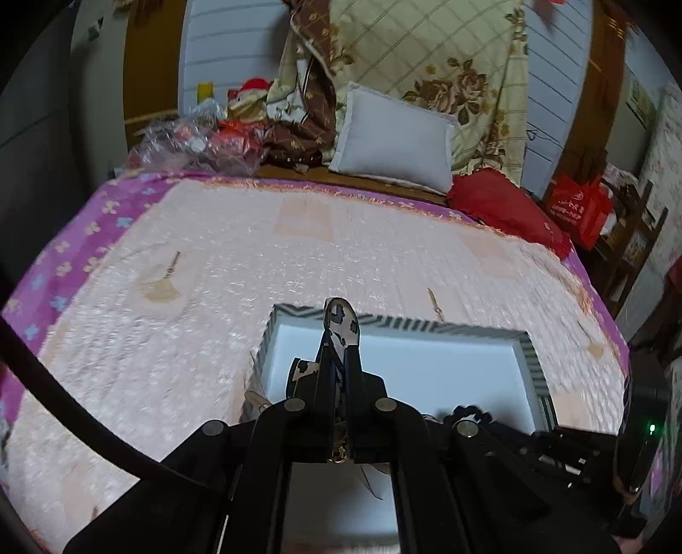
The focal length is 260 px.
### distance from camera to the spot at (413, 197)? In centimetres, please.
71.1

### What's the z-distance of the leopard-print bow near (341, 326) from the camera? In centimetres, please.
12.9

### So how far away from us is the spot at (511, 119) in this picture? In centimetres, please.
65.7

### Tell me the distance from the viewpoint to the spot at (193, 119). In centimetres, please.
61.2

### Checking: how far is the spot at (214, 151) from my camera right now? In centimetres, please.
62.6

### the depth at the spot at (507, 375)? In centimetres, please.
27.5

### Is the spot at (435, 289) nearer the camera than the spot at (151, 144), or is it the reverse?
spot at (435, 289)

